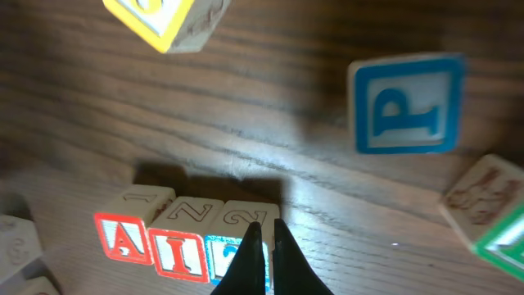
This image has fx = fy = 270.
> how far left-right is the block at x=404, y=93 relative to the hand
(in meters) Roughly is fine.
For the block at x=404, y=93: 0.04 meters to the right.
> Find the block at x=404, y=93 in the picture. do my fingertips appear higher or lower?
In the picture, the fingertips appear lower than the block at x=404, y=93.
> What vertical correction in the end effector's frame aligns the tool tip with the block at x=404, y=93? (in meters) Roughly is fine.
The TCP, moving up or down in the gripper's own frame to center on the block at x=404, y=93, needs to go 0.05 meters up.
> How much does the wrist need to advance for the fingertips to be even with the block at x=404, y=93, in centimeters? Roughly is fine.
1 centimeter from the fingertips.
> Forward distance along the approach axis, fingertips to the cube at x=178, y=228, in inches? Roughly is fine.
Still 1 inch.
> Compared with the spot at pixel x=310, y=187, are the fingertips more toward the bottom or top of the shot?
The fingertips are closer to the bottom edge than the spot at pixel x=310, y=187.
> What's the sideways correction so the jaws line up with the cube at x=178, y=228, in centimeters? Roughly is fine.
Maybe 4 centimeters to the left.
